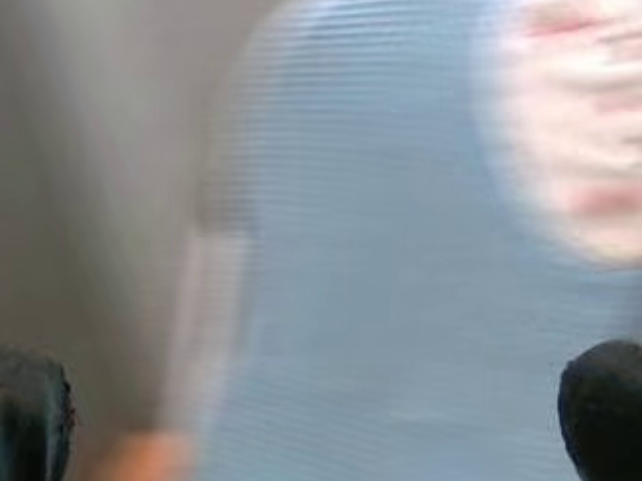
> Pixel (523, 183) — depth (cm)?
Approximately 43.0 cm.
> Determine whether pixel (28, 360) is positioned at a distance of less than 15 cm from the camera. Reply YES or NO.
YES
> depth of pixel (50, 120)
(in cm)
Looks like 82.1 cm.
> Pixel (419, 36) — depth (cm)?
Close to 45.8 cm.
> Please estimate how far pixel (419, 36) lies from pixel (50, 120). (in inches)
Estimated: 19.4 in.
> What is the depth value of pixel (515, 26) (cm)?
About 43.7 cm from the camera.
